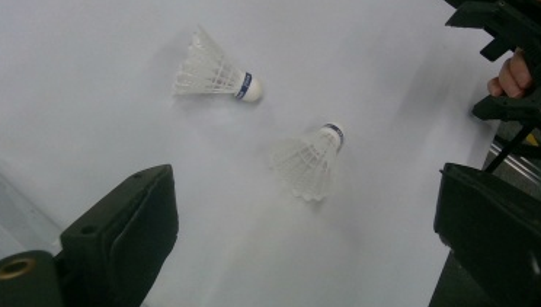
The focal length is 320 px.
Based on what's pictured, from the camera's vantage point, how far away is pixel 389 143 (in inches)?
13.37

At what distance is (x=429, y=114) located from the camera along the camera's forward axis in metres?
0.37

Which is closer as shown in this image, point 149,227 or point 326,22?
point 149,227

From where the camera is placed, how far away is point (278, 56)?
34.9cm

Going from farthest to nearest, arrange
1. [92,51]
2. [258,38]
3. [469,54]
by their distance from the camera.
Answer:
1. [469,54]
2. [258,38]
3. [92,51]

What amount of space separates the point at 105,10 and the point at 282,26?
18.6cm

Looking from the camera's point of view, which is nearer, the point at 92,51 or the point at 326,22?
the point at 92,51

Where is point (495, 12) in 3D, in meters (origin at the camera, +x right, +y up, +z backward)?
(0.204, 0.128, -0.284)

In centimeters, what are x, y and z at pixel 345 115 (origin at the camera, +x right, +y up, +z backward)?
(8.1, 4.1, -34.0)

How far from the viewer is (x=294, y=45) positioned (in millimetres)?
360

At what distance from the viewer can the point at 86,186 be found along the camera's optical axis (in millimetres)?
255

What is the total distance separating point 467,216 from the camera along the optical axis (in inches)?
3.20

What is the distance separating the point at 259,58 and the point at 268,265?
211mm

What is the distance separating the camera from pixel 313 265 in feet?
0.89

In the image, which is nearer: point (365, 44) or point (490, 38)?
point (365, 44)

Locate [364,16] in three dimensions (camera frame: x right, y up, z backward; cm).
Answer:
(12.0, 17.5, -40.4)

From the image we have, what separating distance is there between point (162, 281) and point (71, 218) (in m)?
0.09

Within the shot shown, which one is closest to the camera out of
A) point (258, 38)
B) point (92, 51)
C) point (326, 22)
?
point (92, 51)

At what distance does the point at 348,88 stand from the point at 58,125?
0.28 m

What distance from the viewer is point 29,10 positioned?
301 millimetres

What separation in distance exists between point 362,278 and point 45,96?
320mm

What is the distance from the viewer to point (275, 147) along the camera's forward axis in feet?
1.01

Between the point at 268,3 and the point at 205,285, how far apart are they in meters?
0.31
